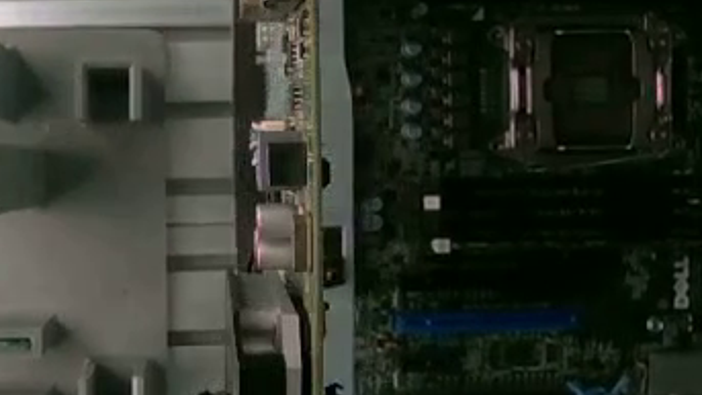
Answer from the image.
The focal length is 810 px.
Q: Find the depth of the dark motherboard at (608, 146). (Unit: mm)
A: It's about 407 millimeters away.
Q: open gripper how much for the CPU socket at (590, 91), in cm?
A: It measures about 8 centimeters.
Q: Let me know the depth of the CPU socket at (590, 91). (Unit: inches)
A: Somewhere near 16 inches.
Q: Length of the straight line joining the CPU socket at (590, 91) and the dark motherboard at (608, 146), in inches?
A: Approximately 1 inch.
